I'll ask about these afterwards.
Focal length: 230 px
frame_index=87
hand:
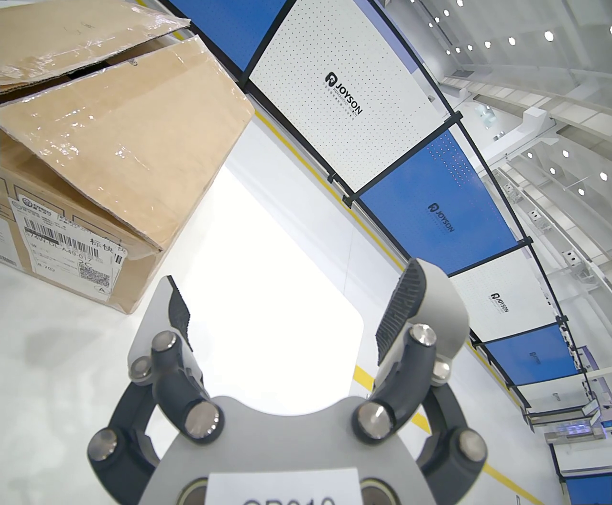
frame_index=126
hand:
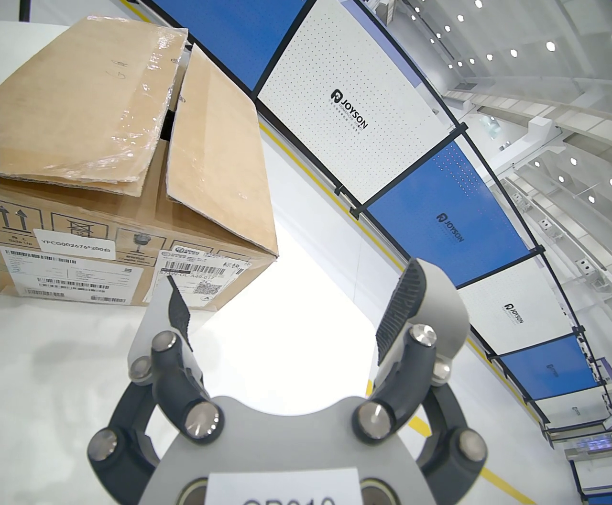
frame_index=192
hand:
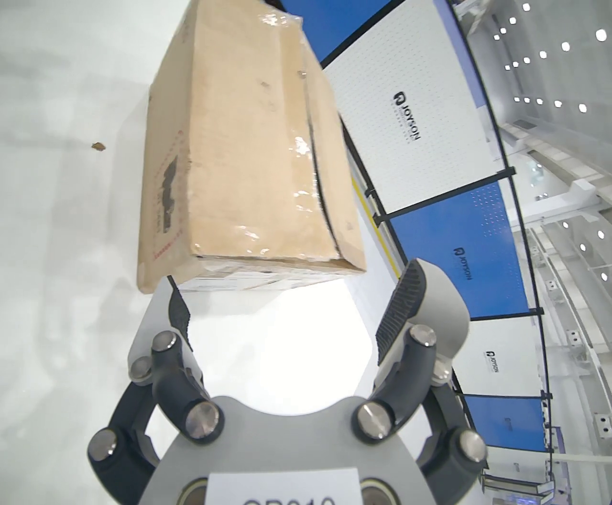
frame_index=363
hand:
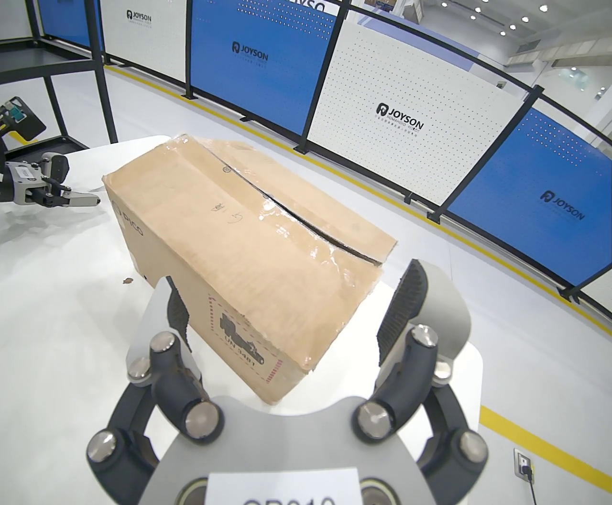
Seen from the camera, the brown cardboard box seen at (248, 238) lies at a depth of twenty-six centimetres.
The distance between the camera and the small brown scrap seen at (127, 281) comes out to thirty-six centimetres.
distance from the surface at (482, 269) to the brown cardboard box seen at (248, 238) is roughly two hundred eighteen centimetres
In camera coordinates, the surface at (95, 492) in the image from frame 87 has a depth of nineteen centimetres.
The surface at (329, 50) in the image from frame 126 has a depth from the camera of one hundred seventy-five centimetres.
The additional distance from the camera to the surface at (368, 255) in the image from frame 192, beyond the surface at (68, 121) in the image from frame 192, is one hundred eighty centimetres.
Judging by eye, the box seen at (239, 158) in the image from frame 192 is twenty centimetres from the camera.
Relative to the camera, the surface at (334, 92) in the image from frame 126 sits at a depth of one hundred ninety-two centimetres.
